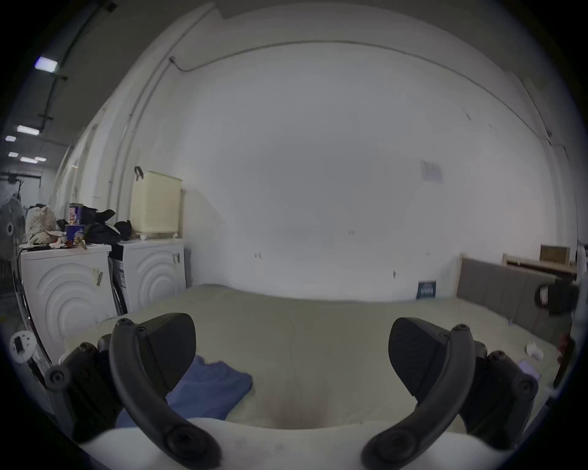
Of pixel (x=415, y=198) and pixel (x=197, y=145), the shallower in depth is pixel (x=415, y=198).
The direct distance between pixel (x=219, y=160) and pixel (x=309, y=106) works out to 85.3 cm.
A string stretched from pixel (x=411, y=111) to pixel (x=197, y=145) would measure 192.5 cm.
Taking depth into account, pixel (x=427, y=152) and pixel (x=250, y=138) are 141.5 cm apart.
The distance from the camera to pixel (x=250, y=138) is 122.1 cm.
